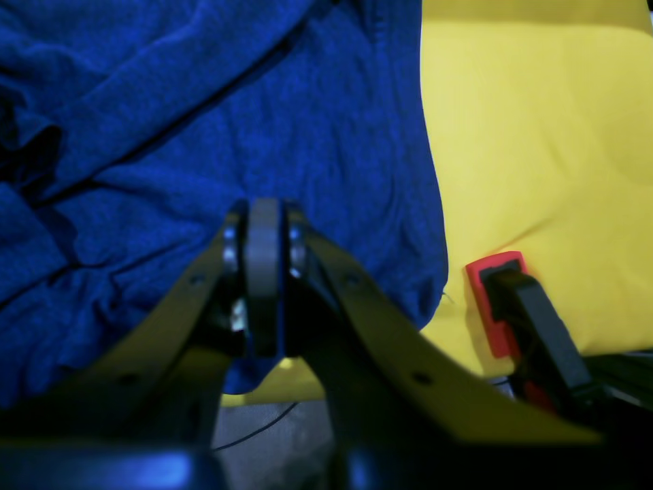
how about the T-shirt seen at (200, 123), is it farther than 80 mm from the camera -> yes
Estimate how far from the lens pixel (30, 133) is. (in millimetres) Digits only. -> 159
What's the depth of pixel (469, 186) in this frame, in millimetres? Digits only. -> 204
In this picture, how far from the camera is pixel (3, 37), in millimetres? Digits only. -> 165
Give an estimate of the distance between the T-shirt seen at (200, 123) and pixel (100, 218). (in millimetres) Digits only. -> 70
What's the depth to pixel (32, 117), in millimetres? Digits only. -> 163
What's the camera depth reading for pixel (69, 271), in millimetres? Digits only. -> 172
How far from the camera would you say pixel (100, 218) is, in millimetres? Digits only. -> 180
